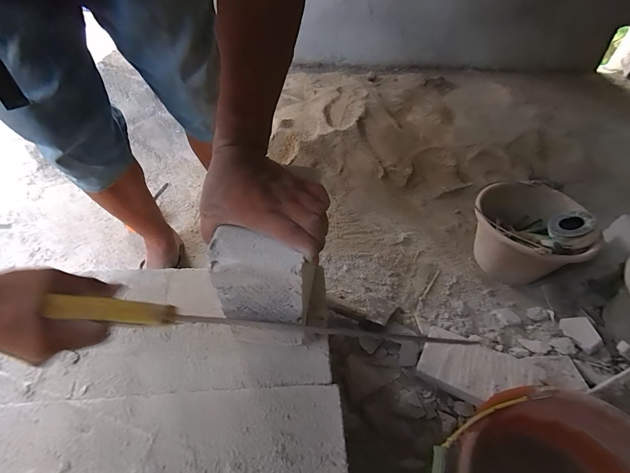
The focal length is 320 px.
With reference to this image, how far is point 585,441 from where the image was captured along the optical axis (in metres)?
0.459

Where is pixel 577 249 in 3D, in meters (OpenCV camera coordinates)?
(0.553, 0.027, 0.680)

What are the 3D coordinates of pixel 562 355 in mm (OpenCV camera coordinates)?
(480, 230, 625)

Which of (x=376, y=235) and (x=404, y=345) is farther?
(x=376, y=235)

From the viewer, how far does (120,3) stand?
40.9 centimetres

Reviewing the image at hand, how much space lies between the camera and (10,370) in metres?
0.429

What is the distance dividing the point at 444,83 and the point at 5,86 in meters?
1.468

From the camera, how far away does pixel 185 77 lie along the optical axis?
1.585 feet

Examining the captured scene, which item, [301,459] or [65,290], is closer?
[65,290]

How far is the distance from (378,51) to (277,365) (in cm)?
167.1

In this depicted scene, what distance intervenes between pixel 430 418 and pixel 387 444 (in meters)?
0.096

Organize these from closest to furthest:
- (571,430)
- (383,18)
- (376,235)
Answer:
(571,430) → (376,235) → (383,18)

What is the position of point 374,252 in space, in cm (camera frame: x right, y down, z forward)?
(15.6, 4.1, 84.6)

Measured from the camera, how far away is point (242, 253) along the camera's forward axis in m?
0.320

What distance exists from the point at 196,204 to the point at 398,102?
848 millimetres

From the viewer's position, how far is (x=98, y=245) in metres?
0.827

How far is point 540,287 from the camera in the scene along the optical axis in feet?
2.567

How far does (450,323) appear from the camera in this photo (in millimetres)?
710

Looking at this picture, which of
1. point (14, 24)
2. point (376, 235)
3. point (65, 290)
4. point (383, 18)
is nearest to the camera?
point (65, 290)

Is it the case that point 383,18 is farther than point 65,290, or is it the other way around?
point 383,18

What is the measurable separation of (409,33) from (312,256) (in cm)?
169.4

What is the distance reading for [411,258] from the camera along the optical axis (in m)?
0.834

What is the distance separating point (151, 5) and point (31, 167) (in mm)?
915
